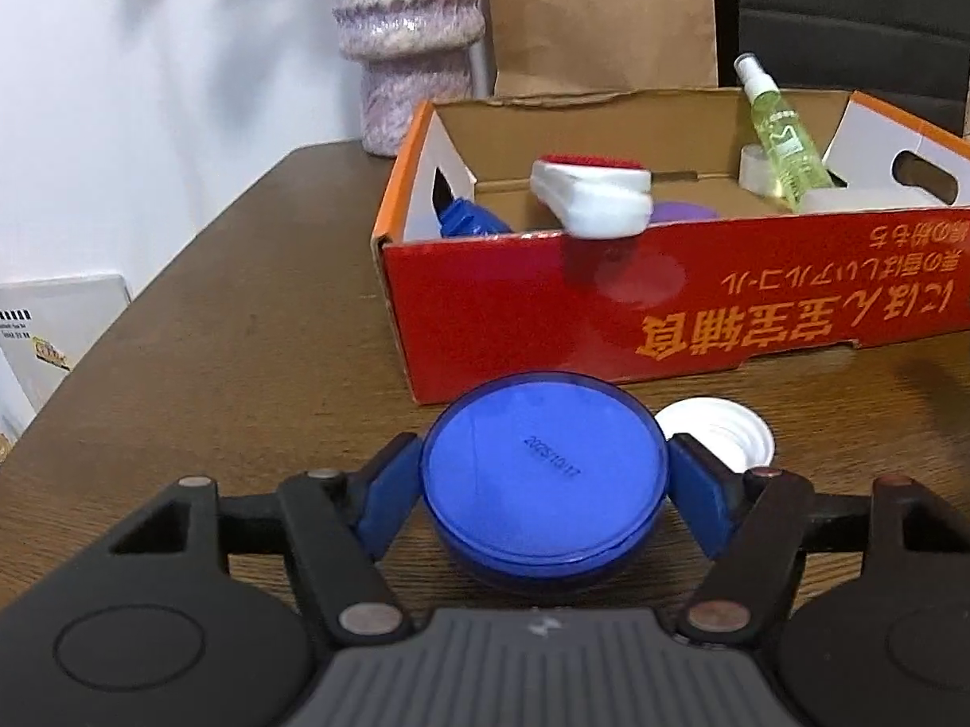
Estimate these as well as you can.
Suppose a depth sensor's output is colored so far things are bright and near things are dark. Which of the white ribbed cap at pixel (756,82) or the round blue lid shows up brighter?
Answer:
the white ribbed cap
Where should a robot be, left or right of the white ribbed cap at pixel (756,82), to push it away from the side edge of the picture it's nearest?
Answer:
right
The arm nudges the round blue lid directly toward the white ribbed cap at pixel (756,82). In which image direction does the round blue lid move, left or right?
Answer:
right
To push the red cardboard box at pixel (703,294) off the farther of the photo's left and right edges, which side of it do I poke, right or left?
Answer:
right
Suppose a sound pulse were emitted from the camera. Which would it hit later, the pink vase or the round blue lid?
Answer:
the pink vase
